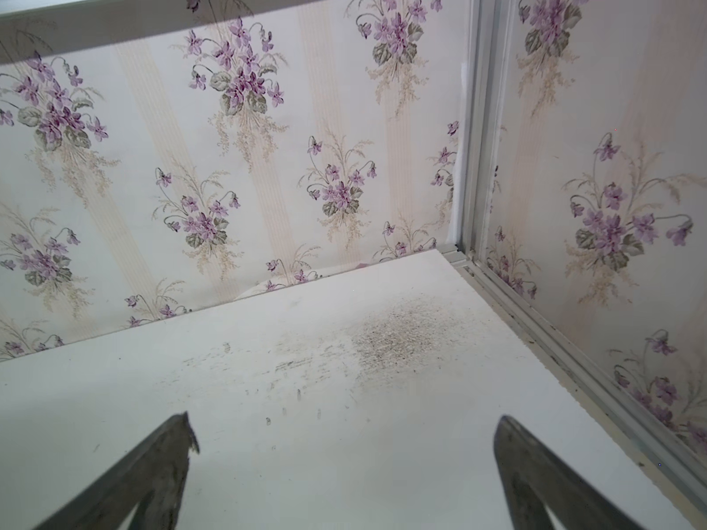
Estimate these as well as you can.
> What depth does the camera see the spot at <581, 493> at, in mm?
67 mm
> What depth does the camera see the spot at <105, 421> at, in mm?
331 mm
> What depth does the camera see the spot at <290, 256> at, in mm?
521 mm
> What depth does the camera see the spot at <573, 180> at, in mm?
358 mm
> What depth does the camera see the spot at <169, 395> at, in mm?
349 mm
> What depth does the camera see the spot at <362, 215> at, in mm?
519 mm
